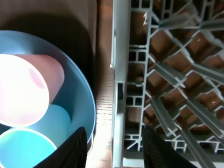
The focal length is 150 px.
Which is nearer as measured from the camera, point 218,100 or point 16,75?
point 16,75

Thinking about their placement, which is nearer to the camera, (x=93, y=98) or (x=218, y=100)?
(x=93, y=98)

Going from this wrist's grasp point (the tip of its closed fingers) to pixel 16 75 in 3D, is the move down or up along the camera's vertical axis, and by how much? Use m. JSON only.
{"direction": "up", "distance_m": 0.043}

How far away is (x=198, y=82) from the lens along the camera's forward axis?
22.0 cm

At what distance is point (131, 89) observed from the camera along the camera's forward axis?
225 millimetres

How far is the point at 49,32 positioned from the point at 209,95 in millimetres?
249

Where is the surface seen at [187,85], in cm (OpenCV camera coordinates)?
(11.1, 0.2, 22.1)

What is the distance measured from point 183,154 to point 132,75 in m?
0.157

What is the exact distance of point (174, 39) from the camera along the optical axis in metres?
0.201

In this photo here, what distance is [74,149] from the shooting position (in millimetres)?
66

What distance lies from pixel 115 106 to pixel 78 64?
112 mm

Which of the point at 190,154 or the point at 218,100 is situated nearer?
the point at 218,100

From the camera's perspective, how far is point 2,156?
17.6 cm

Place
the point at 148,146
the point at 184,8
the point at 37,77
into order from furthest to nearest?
the point at 184,8
the point at 37,77
the point at 148,146

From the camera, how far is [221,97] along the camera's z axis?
21.7cm

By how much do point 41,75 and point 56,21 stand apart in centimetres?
9.8

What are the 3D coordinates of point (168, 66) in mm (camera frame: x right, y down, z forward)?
(71, -22, 190)

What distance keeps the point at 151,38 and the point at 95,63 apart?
84 mm

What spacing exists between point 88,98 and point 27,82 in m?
0.080

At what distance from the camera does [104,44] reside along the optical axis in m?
0.213

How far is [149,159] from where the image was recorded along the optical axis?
3.26 inches

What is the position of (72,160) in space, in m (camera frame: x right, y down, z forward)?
(-0.016, 0.032, 0.064)

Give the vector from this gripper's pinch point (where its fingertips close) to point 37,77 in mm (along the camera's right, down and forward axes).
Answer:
(-71, -40, 49)

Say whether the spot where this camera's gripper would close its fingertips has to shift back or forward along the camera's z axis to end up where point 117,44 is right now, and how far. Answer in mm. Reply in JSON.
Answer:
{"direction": "forward", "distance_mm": 22}

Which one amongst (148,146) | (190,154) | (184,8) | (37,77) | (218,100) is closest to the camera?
(148,146)

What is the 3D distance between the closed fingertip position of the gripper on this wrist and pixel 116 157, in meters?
0.067

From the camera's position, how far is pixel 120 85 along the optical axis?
0.130 meters
